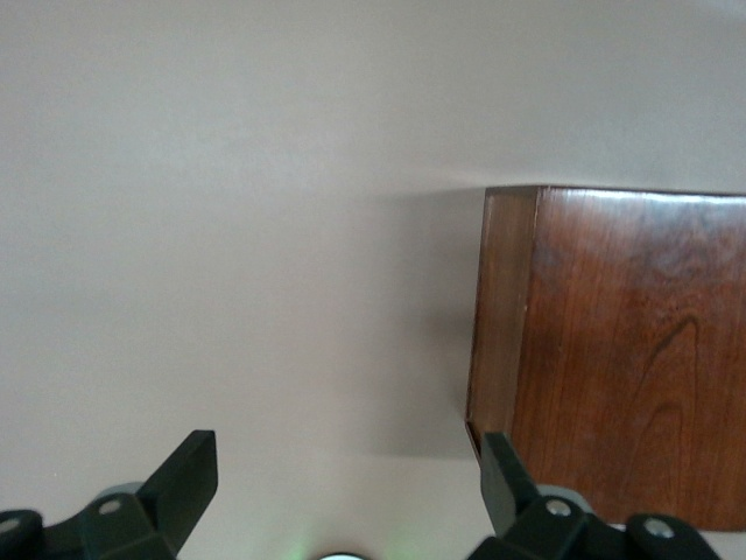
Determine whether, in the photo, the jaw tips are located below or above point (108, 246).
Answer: below
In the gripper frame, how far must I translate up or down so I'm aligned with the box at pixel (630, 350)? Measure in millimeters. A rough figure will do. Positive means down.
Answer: 23
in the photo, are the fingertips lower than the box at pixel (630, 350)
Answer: yes
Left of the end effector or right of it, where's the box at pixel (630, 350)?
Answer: right
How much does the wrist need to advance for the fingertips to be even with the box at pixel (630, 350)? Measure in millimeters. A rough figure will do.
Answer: 262
